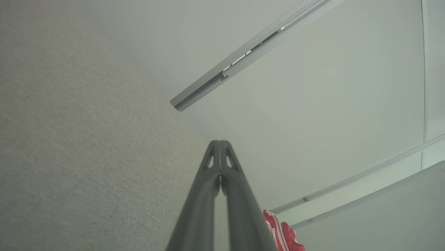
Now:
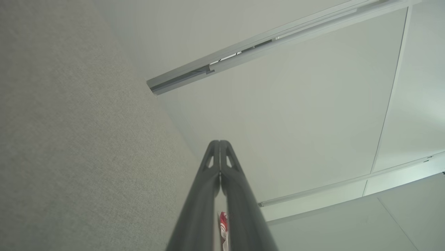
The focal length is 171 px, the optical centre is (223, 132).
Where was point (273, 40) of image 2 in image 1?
[278, 31]
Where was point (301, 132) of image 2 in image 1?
[331, 116]
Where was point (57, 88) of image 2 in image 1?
[102, 121]
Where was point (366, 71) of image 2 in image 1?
[388, 34]
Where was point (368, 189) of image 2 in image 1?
[425, 162]
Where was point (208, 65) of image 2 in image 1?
[221, 72]
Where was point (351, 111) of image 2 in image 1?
[382, 80]
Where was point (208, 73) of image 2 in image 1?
[223, 80]
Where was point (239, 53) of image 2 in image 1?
[248, 52]
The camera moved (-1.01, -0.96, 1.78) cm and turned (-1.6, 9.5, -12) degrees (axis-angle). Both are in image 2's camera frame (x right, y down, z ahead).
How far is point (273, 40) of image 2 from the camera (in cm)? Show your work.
Same point in image 1: (278, 31)
Lens distortion: small
Without the rotation = (278, 31) rotated by (1.6, -9.5, 12) degrees = (268, 40)
Parallax in x = 268 - 273 = -5 px, too small to triangulate
Estimated depth ~ 62.7 cm
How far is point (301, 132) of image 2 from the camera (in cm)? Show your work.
Same point in image 1: (331, 116)
Lens distortion: small
Without the rotation = (331, 116) rotated by (1.6, -9.5, 12) degrees = (296, 131)
Parallax in x = 296 - 301 = -5 px, too small to triangulate
Estimated depth ~ 87.7 cm
